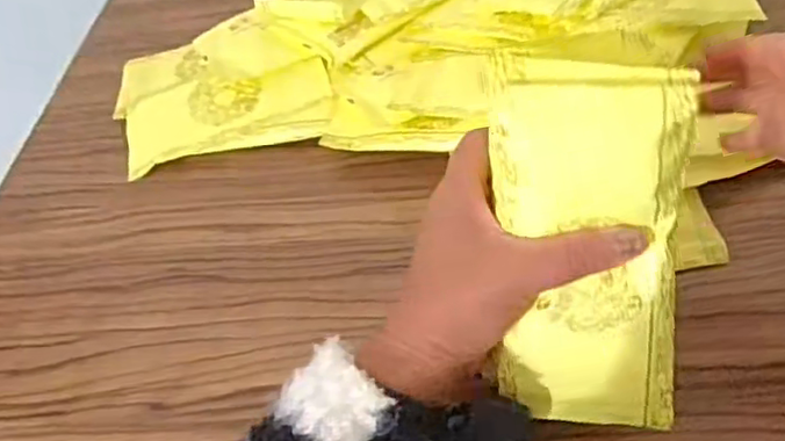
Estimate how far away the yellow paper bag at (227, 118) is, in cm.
58.5
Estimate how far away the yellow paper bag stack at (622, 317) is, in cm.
33.8
